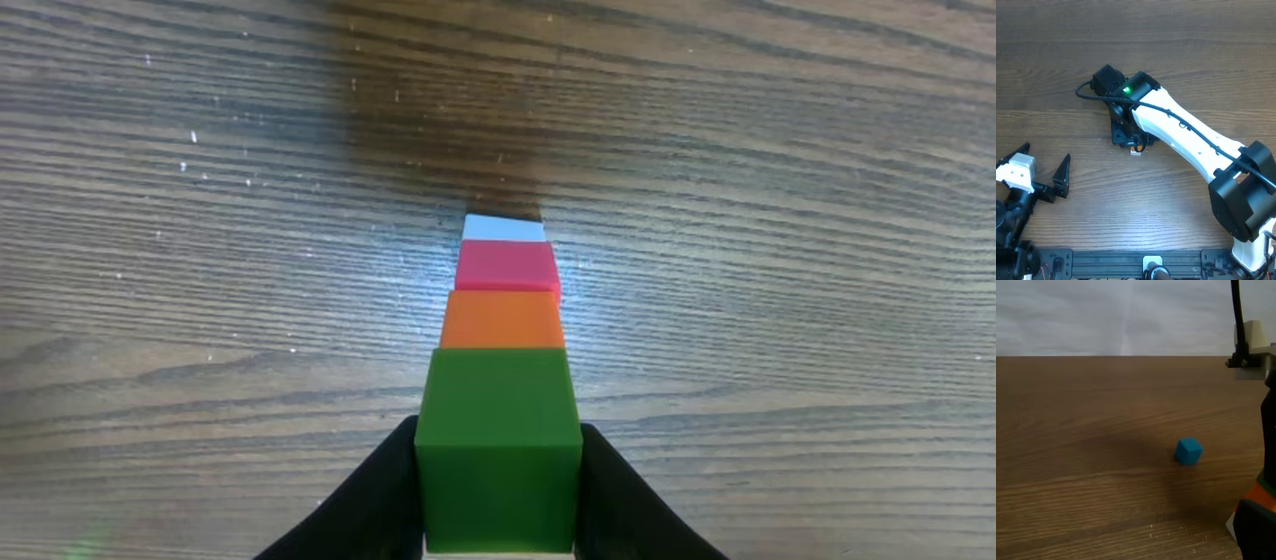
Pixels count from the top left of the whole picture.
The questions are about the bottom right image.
How far does the arm still need to advance before the fingertips are even with the blue cube at <1189, 450>? Roughly is fine. Answer: Roughly 23 cm
how much to nudge the hand left or right for the blue cube at <1189, 450>
Roughly is fine. Answer: Right by 10 cm
